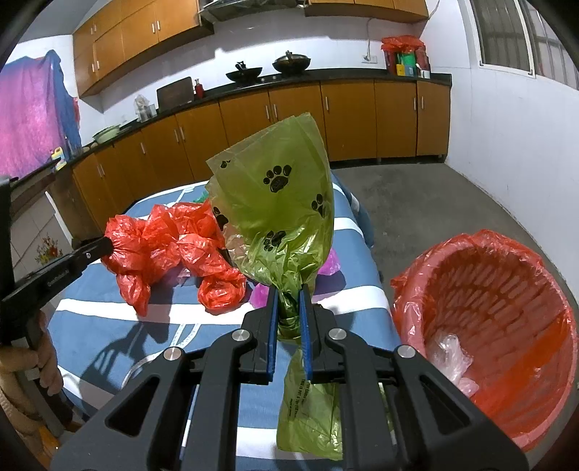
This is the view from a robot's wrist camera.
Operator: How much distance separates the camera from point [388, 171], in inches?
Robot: Close to 64 inches.
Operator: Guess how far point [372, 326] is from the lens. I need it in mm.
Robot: About 179 millimeters.
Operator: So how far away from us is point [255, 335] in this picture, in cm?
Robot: I'd say 8 centimeters.
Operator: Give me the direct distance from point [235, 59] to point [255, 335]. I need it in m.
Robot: 2.35 meters
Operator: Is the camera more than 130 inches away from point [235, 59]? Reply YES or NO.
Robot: NO
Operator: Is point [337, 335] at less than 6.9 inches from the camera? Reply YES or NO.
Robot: YES
